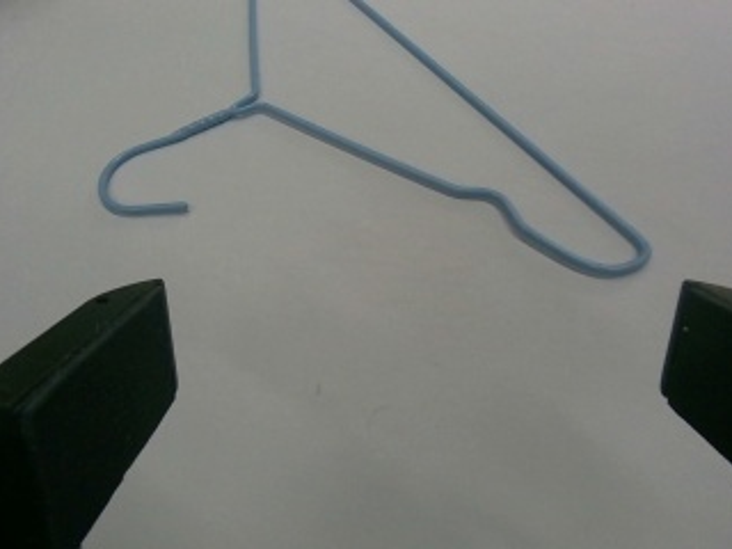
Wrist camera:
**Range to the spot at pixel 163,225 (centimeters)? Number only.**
24.8

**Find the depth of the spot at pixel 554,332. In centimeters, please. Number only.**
20.3

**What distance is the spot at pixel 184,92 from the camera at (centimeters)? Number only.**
30.1

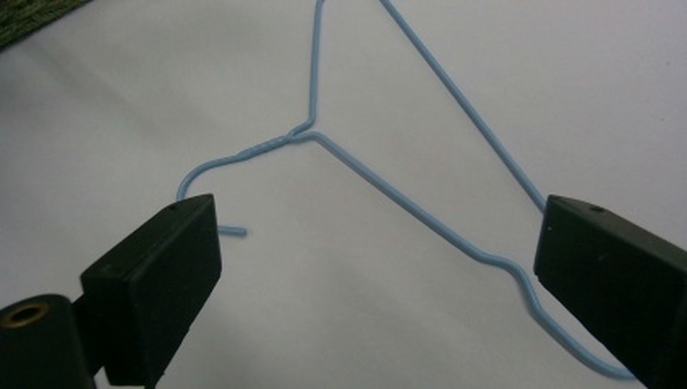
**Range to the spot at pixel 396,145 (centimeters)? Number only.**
22.9

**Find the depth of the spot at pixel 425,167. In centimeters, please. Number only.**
22.0

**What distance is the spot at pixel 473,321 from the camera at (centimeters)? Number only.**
18.0

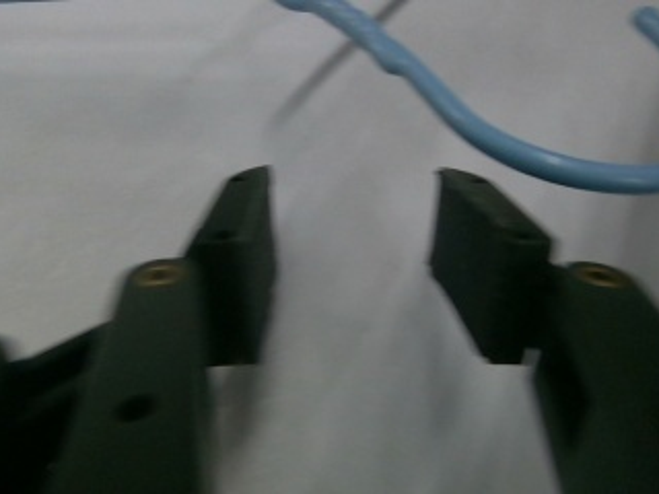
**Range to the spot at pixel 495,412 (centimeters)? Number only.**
11.0

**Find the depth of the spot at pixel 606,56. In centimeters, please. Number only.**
18.8

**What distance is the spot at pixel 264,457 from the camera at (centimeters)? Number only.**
9.5

